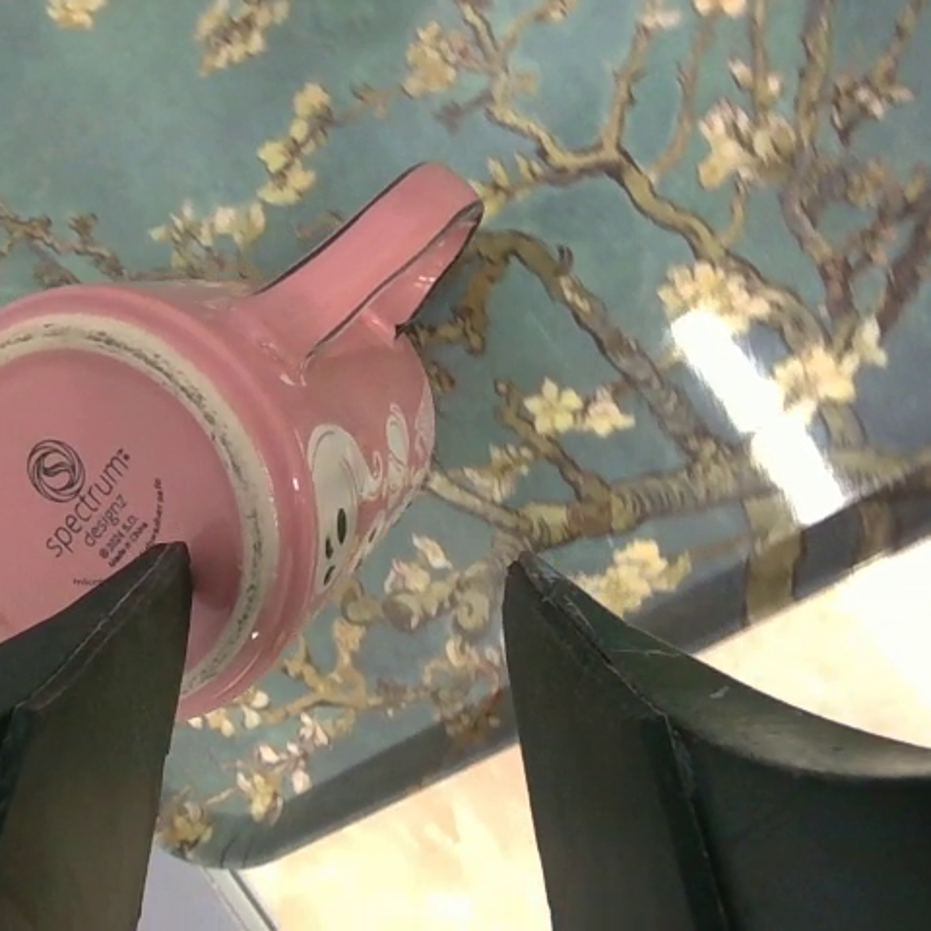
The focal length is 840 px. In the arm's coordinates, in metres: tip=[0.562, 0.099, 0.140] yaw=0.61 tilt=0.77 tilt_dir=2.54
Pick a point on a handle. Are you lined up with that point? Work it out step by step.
Handle: at (365, 276)
Spot straight below the gripper: (360, 558)
Offset right in the picture ≈ -0.004 m
Offset up in the picture ≈ 0.053 m
Picture right, in the arm's axes = (cos(yaw), sin(yaw)) = (cos(0.61), sin(0.61)) = (0.820, 0.573)
Picture up, in the arm's axes = (-sin(yaw), cos(yaw)) = (-0.573, 0.820)
Move = offset right * picture right + offset up * picture up = -0.004 * (0.820, 0.573) + 0.053 * (-0.573, 0.820) = (-0.034, 0.041) m
New position = tip + move = (0.562, 0.099) + (-0.034, 0.041) = (0.528, 0.140) m
Distance to move = sqrt((-0.034)^2 + 0.041^2) = 0.053 m
Lined up (within 0.02 m)? 0.053 >= 0.02, so no
